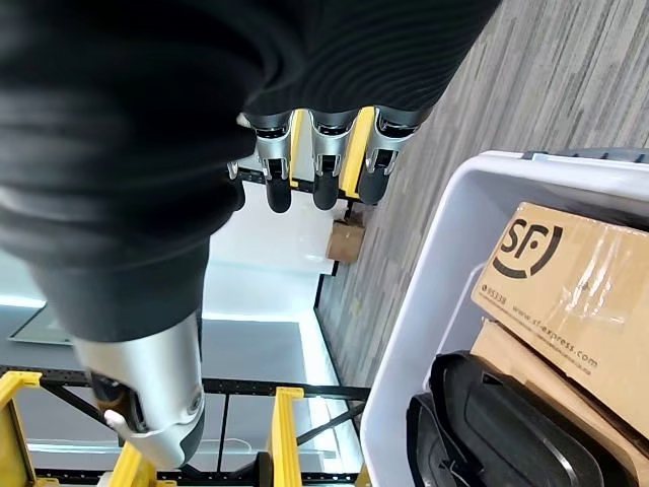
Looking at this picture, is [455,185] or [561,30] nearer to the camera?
[455,185]

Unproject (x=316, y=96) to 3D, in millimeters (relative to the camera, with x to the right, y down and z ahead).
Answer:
(2, -41, 82)

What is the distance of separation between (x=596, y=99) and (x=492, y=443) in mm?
836

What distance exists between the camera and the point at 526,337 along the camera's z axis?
33.7 centimetres

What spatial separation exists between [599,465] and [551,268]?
181 millimetres

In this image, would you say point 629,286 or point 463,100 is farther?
point 463,100

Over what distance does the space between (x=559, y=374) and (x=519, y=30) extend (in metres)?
1.09

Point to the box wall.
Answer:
(431, 294)

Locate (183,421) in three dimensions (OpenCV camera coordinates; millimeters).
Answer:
(-30, 39, 77)

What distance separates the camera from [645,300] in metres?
0.24

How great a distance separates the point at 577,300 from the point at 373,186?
0.833ft

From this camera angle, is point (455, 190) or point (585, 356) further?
point (455, 190)

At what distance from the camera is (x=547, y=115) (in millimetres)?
865

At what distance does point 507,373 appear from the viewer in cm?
40.2

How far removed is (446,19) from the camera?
0.07 m

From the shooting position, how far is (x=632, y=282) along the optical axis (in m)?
0.25

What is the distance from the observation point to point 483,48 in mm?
1089

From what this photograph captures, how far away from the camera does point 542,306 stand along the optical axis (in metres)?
0.32
